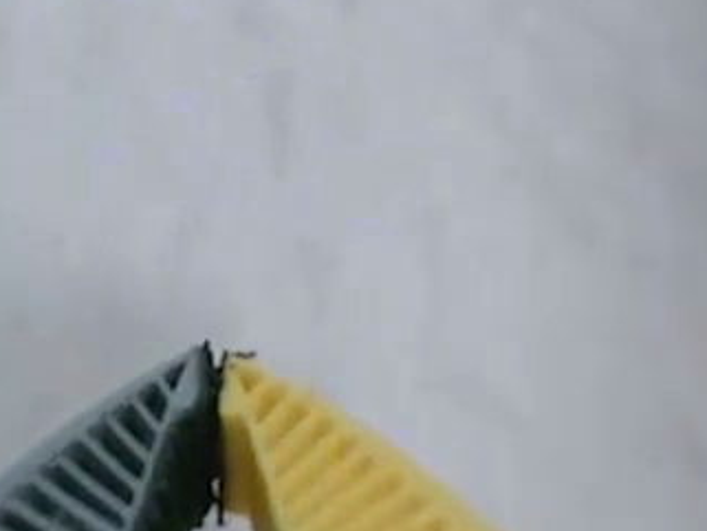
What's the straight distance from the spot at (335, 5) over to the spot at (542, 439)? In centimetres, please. I'd say 8.1 centimetres.
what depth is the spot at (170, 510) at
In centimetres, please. It's about 10.5 centimetres away.
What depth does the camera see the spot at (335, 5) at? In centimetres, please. That's 17.5 centimetres.
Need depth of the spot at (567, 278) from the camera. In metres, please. Close to 0.160 metres.
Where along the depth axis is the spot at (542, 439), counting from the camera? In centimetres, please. Depth: 15.4 centimetres.
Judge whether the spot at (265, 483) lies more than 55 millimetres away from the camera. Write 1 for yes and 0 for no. 1
